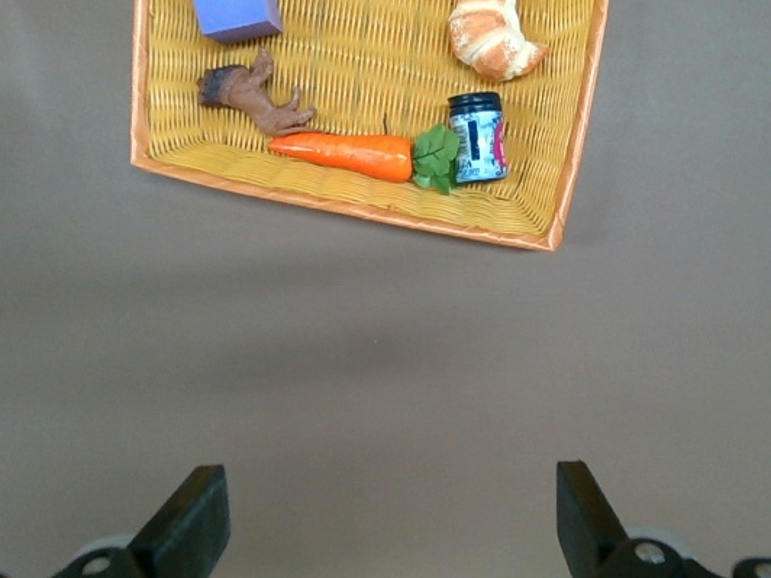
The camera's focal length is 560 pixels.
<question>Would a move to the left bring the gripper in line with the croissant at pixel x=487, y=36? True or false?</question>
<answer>false</answer>
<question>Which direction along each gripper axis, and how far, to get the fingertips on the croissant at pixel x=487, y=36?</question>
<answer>right 0.063 meters; up 0.220 meters; forward 0.343 meters</answer>
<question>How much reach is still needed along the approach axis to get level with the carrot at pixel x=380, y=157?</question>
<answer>about 0.369 meters</answer>
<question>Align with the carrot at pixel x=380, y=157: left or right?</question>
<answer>left</answer>
